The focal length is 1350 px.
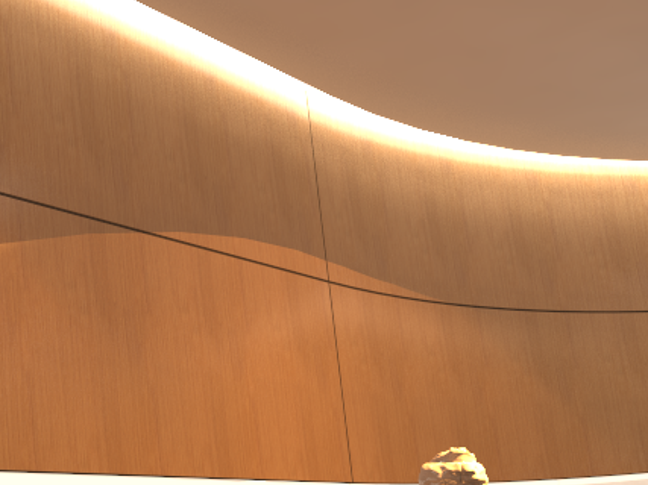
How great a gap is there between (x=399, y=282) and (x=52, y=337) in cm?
199

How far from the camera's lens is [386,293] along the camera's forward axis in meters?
5.28

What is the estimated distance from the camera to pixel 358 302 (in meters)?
5.11

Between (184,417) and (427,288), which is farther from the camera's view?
(427,288)

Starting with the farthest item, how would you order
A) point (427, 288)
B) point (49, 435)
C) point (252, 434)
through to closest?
point (427, 288) → point (252, 434) → point (49, 435)

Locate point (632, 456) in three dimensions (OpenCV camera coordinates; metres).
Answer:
(1.38, 0.96, 5.93)

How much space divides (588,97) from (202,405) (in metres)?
2.23

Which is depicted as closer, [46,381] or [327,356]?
[46,381]

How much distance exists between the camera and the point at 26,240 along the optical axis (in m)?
3.68

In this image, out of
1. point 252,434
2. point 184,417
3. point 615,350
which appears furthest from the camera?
point 615,350

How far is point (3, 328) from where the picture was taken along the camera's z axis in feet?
11.6

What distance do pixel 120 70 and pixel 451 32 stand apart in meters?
1.19

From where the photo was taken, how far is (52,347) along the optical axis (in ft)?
12.0

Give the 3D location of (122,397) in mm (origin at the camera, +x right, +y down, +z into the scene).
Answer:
(-572, 443, 3848)

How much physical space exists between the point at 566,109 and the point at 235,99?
1545 millimetres

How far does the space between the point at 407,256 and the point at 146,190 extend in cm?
156

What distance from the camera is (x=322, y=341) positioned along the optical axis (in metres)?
4.83

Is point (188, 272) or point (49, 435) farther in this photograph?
point (188, 272)

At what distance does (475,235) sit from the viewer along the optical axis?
5807 mm

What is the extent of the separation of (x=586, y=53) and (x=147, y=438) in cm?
225

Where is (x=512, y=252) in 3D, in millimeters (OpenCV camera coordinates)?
(833, 44, 5919)

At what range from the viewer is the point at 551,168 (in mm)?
6207

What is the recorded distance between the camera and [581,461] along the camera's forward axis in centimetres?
578
